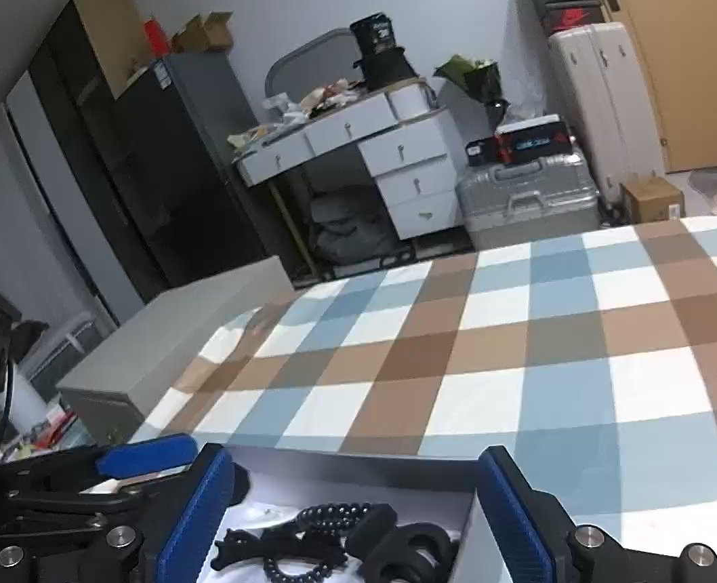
range to the surface at (513,206): 1304 mm.
depth order the black clips @ (406,568) vs the surface at (268,411) - farther: The surface at (268,411).
estimated depth of the surface at (100,348): 741 mm.
the surface at (69,314) depth: 2830 mm.
farther one between the surface at (221,266) and the surface at (139,80): The surface at (221,266).
